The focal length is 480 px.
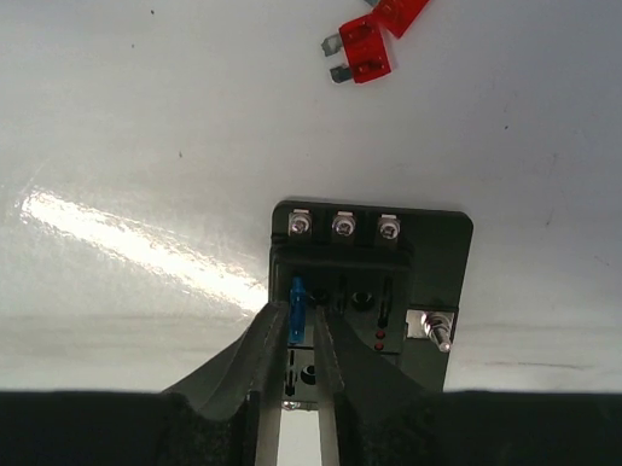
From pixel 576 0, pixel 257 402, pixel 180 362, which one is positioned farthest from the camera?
pixel 180 362

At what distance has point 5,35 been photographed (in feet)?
0.509

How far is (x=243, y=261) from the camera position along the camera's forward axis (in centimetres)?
17.8

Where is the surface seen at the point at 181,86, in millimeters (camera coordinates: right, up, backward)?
(-43, 48, -159)

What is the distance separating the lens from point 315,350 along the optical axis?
0.160 meters

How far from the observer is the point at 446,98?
15.8 cm

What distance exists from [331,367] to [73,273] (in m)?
0.130

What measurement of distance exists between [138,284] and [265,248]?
0.170ft

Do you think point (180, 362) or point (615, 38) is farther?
point (180, 362)

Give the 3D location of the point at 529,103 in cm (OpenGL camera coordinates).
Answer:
(7.2, 4.3, -15.8)

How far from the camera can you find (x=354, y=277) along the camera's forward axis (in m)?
0.156

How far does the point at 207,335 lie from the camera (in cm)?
18.8

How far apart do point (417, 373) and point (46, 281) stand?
0.490 ft

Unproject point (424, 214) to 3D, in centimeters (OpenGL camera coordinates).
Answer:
(3.9, 0.6, -16.5)

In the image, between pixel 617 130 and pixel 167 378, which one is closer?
pixel 617 130

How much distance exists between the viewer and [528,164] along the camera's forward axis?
16.4cm

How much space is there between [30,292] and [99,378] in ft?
0.147

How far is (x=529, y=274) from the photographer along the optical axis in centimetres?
17.7

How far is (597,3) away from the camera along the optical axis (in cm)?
14.9

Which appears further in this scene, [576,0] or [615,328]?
[615,328]

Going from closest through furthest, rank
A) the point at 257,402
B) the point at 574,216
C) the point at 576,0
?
the point at 257,402
the point at 576,0
the point at 574,216

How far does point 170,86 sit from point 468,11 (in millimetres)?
98
